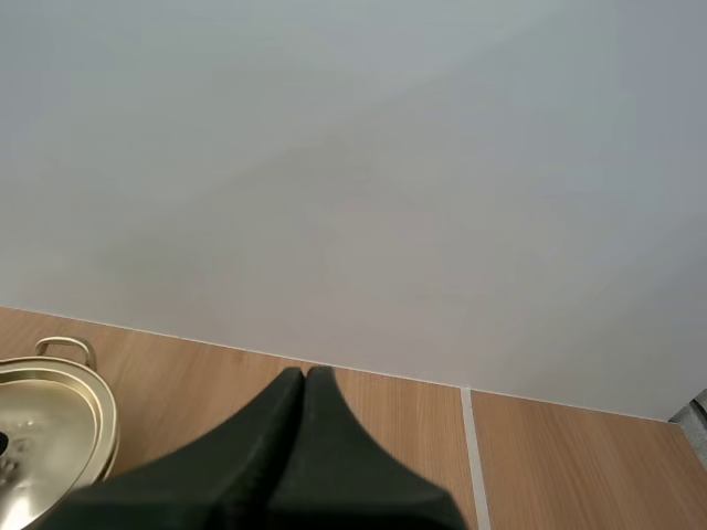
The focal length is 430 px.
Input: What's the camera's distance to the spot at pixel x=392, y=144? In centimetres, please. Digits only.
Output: 33.4
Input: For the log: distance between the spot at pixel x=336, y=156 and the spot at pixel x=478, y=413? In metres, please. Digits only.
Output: 0.338
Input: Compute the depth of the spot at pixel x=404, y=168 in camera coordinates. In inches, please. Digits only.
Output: 13.6
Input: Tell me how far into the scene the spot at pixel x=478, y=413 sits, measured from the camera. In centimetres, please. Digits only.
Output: 49.5
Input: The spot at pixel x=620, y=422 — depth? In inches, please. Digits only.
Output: 20.2
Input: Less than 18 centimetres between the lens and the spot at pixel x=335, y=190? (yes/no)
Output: no
